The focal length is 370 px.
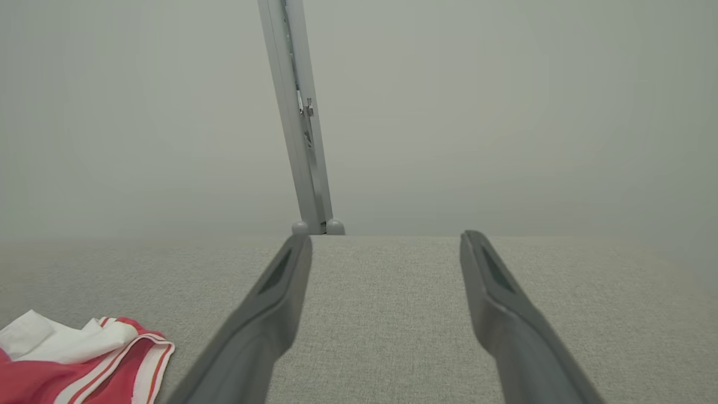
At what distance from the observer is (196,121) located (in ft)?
2.517

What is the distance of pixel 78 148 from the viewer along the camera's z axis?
33.70 inches

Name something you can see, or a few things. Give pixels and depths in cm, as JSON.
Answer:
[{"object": "jersey", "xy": [16, 384], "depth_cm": 23.2}]

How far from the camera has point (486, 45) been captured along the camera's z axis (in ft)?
1.982

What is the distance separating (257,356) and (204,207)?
854mm

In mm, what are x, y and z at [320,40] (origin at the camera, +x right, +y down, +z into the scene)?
(-67, -283, 660)

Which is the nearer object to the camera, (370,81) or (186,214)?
(370,81)

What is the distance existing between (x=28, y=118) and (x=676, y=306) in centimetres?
119.6

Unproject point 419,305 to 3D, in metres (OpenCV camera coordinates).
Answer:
(0.057, 0.099, 0.348)

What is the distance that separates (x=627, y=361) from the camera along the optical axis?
27.2cm

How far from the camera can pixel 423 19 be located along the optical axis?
0.609m

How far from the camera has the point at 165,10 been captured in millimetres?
683

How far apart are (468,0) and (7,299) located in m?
0.735

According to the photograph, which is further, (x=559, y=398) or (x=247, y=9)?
(x=247, y=9)

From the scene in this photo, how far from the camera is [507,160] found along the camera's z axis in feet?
2.221

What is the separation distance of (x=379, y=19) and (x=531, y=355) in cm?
65.1

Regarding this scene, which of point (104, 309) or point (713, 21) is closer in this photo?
point (104, 309)

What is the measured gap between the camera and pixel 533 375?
0.061m
